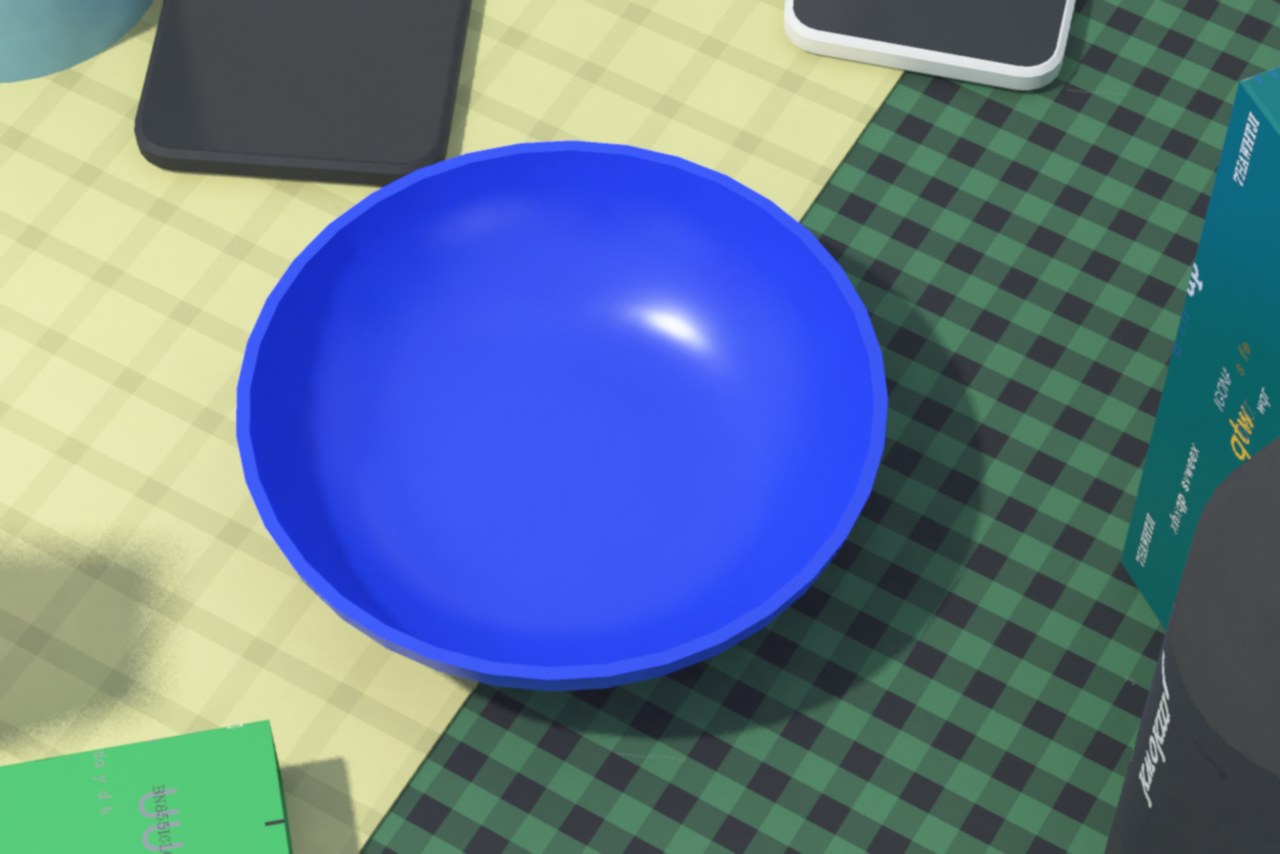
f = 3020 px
For this image, determine the depth of the bowl at (x=561, y=414).
~0.702 meters.
If I'm looking through this camera, how far away is point (x=482, y=477)?
~0.692 meters.
If you measured straight from point (x=482, y=477) to point (x=480, y=262) with a ruler, what would you get?
~0.054 meters.
Could you estimate how far point (x=480, y=262) is from the camera?
~0.712 meters.
From where this photo was taken, how far away is point (x=474, y=666)?
~0.626 meters.
